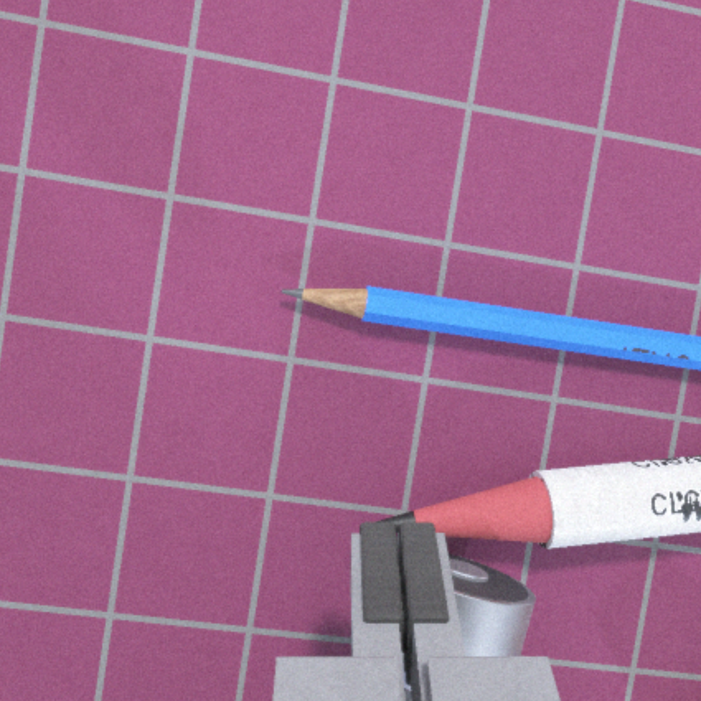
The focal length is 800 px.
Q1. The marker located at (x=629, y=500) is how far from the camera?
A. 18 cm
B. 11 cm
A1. A. 18 cm

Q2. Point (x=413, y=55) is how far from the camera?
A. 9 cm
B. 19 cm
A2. B. 19 cm

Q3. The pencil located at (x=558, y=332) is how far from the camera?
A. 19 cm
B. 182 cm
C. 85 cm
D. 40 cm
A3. A. 19 cm

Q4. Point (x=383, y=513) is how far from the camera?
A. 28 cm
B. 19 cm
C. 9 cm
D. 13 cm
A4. B. 19 cm

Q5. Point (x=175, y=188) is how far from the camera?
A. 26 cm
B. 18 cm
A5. B. 18 cm

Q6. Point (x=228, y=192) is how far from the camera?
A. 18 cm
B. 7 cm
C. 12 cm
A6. A. 18 cm

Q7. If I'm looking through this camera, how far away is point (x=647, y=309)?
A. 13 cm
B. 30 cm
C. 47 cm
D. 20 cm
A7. D. 20 cm

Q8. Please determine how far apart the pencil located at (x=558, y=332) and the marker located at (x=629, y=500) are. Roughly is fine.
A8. 4 cm.

